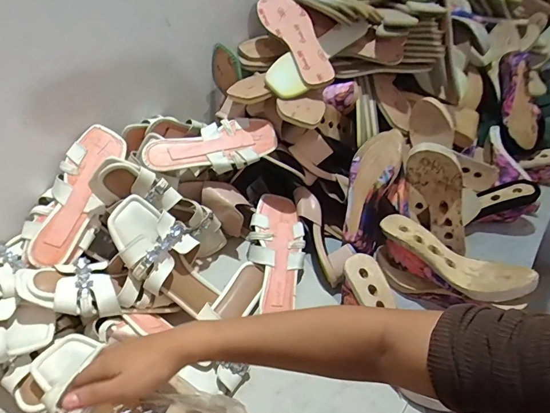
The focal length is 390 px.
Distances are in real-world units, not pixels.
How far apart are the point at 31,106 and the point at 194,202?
267mm

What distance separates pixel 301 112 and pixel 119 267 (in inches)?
15.11

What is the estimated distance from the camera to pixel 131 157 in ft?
2.143

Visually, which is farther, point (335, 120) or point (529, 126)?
point (529, 126)

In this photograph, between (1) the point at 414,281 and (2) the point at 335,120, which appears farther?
(2) the point at 335,120

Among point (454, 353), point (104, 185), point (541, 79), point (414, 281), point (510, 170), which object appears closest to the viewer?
point (454, 353)

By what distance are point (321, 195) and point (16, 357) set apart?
53.1cm

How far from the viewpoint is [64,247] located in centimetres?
59.1

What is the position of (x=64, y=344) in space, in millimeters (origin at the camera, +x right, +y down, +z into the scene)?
(-276, 180, 514)

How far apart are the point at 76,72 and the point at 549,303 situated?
1768mm

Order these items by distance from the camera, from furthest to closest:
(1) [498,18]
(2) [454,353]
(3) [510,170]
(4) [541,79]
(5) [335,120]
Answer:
(4) [541,79] > (1) [498,18] > (3) [510,170] > (5) [335,120] > (2) [454,353]

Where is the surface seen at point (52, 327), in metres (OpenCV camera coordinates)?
(-0.300, 0.163, 0.531)

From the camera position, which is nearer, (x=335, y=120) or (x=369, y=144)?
(x=369, y=144)

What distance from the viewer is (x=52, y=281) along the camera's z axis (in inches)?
21.36

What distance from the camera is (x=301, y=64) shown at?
2.347ft

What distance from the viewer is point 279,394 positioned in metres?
0.555

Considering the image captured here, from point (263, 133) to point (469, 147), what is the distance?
500 mm

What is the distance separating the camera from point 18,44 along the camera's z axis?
508 millimetres

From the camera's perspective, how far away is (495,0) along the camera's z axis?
1.024m

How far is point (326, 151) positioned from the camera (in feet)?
2.262

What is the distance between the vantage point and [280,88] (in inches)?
28.40

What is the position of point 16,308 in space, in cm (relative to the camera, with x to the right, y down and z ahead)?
(-35.2, 13.9, 53.5)

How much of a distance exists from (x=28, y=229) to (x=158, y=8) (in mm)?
407
